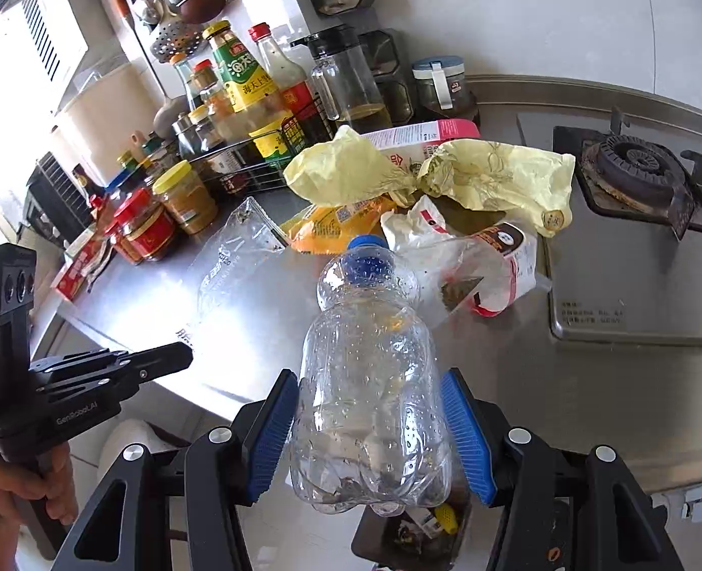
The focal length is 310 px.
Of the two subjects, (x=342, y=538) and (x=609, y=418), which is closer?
(x=609, y=418)

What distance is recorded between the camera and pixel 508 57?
1.270 ft

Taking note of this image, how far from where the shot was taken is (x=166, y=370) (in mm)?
168

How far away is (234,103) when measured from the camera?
33.7cm

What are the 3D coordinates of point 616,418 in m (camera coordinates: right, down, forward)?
(0.160, 0.079, 0.123)

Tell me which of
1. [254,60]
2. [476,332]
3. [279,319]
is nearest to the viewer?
[476,332]

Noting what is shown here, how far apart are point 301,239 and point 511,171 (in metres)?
0.207

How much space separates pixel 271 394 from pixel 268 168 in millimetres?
396

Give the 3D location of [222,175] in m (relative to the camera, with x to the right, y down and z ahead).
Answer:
(-0.205, -0.176, 0.445)

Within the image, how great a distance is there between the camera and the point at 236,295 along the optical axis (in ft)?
1.028

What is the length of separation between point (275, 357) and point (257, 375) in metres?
0.021

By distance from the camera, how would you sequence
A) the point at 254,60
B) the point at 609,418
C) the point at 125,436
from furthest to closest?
the point at 125,436 → the point at 254,60 → the point at 609,418

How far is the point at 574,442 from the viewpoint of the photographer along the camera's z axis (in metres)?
0.128

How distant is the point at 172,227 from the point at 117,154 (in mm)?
302

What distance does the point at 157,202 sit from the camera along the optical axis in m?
0.425

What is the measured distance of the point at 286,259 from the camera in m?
0.323

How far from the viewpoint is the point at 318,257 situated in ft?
1.001

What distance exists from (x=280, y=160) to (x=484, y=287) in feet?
1.090

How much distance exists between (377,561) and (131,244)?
71.1cm

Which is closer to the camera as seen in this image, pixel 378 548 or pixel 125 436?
pixel 378 548

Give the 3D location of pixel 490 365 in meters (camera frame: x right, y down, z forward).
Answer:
(0.089, 0.051, 0.180)

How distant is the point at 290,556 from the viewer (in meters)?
0.728
